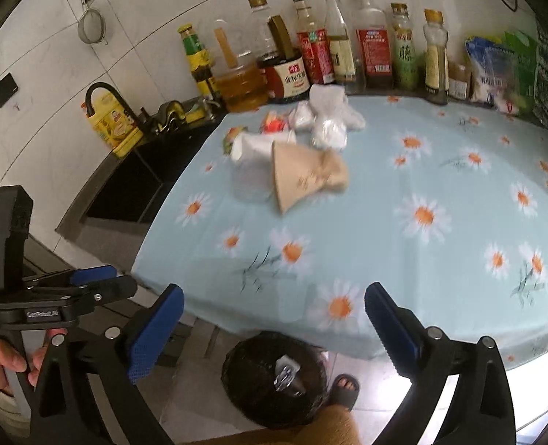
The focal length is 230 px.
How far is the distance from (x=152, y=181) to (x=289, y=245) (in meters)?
0.700

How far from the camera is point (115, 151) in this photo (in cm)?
60.9

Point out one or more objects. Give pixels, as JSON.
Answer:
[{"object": "bin", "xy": [271, 377]}]

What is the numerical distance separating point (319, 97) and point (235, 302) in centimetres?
30.3

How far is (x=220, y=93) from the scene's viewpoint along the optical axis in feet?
1.521

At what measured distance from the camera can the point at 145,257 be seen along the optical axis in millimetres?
294

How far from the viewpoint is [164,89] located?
584 mm

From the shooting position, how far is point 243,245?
0.253 m

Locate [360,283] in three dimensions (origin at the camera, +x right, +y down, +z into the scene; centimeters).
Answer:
(7.8, 5.5, 18.8)

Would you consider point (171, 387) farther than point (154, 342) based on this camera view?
Yes

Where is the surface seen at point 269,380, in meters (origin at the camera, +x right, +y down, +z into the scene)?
(-0.011, 0.444, 0.518)

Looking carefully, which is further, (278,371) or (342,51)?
(278,371)

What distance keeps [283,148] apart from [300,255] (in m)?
0.110

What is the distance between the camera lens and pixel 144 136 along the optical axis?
0.665 meters

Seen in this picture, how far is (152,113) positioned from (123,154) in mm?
191

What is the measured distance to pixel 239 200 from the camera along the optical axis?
11.82 inches

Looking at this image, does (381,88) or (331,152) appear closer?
(331,152)

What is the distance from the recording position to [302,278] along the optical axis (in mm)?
209
